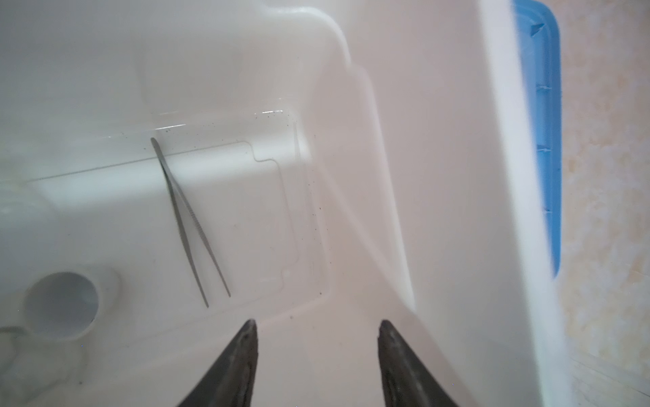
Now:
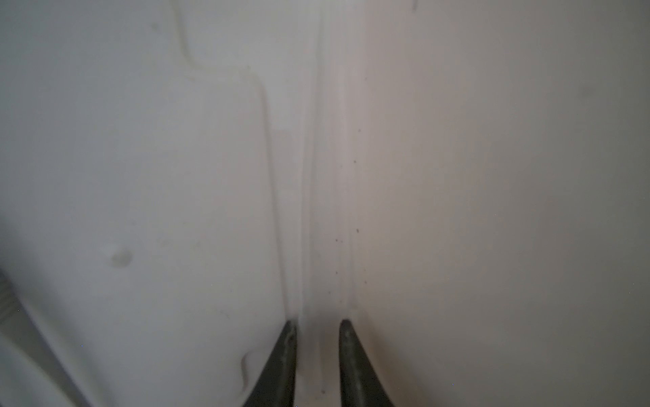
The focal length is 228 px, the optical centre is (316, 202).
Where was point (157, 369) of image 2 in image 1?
[263, 300]
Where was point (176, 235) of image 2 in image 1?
[274, 245]
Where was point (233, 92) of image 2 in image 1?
[293, 199]
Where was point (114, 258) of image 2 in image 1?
[255, 253]
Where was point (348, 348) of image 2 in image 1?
on the gripper
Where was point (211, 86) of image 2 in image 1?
[287, 197]
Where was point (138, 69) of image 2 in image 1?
[268, 195]
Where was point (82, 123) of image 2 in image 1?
[252, 211]
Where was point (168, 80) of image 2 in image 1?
[275, 197]
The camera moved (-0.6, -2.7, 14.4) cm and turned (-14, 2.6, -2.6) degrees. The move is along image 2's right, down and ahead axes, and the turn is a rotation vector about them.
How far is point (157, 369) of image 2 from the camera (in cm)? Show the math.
In image 1: (263, 300)
Lens distortion: small, but non-square pixels can throw off triangulation
Estimated depth ≈ 8.1 cm
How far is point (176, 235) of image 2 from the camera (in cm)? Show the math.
In image 1: (274, 245)
Lens distortion: small
Without the rotation = (274, 245) rotated by (14, -2.6, 2.6) degrees = (263, 187)
Disparity in x = 263 - 176 = 87 px
Pixels from centre = 263 - 316 = -53 px
Depth = (focal length × move right - pixels from centre × move ahead) / disparity = (228 × (-0.6) - (-53) × 14.4) / 87 = (-136.8 - (-763.2)) / 87 = 626.4 / 87 = 7.2 cm
